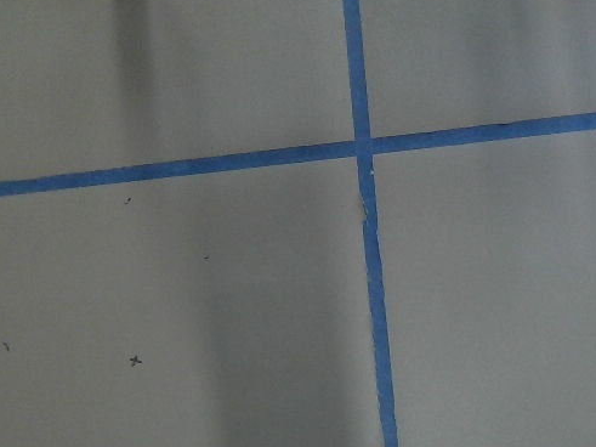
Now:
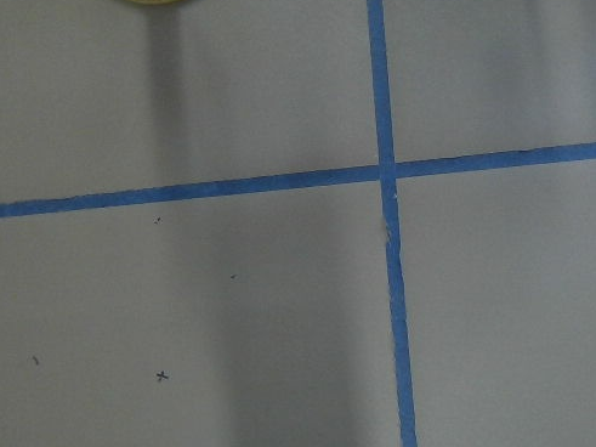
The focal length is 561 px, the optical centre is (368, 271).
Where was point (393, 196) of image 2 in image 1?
[370, 172]
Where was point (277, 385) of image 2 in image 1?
[253, 368]
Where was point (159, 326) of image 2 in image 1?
[132, 309]
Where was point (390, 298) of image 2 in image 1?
[367, 277]
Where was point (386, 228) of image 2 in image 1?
[363, 206]
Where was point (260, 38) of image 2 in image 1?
[230, 10]
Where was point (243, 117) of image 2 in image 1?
[214, 92]
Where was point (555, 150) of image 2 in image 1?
[535, 123]
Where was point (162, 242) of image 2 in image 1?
[133, 223]
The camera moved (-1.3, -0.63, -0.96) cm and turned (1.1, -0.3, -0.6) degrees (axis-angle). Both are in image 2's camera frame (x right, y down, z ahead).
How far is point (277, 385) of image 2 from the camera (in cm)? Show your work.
Match in image 1: (253, 368)
Lens distortion: small
Corrected for the turn = (253, 368) rotated by (-1.1, 0.3, 0.6) degrees = (255, 378)
Shift in x = 255 - 277 = -22 px
Pixels from centre = 255 - 368 = -113 px
Depth = (focal length * move right - pixels from centre * move ahead) / shift = (561 * (-1.3) - (-113) * (-0.96)) / (-22) = (-729.3 - 108.48) / (-22) = -837.78 / (-22) = 38.1 cm
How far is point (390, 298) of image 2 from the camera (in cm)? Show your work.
Match in image 1: (367, 277)
Lens distortion: small
Corrected for the turn = (367, 277) rotated by (-1.1, 0.3, 0.6) degrees = (370, 288)
Shift in x = 370 - 390 = -20 px
Pixels from centre = 370 - 368 = 2 px
Depth = (focal length * move right - pixels from centre * move ahead) / shift = (561 * (-1.3) - 2 * (-0.96)) / (-20) = (-729.3 - (-1.92)) / (-20) = -727.38 / (-20) = 36.4 cm
